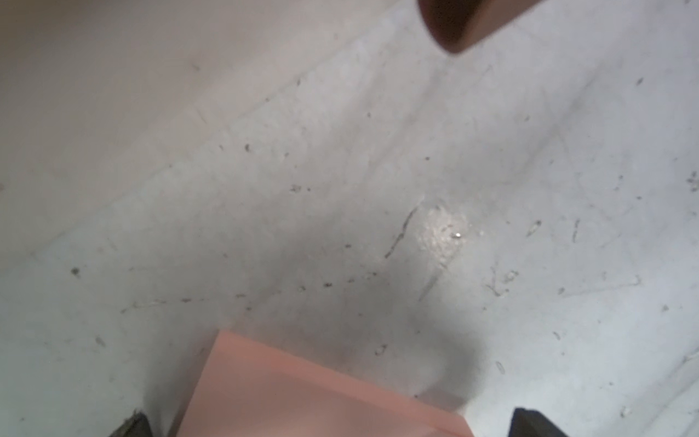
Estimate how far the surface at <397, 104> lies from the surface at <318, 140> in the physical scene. 1.9 cm
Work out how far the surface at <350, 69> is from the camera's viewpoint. 7.6 cm
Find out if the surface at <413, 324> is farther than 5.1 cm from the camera yes
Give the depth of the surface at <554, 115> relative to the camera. 8.8 cm
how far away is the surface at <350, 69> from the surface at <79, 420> 10.1 cm
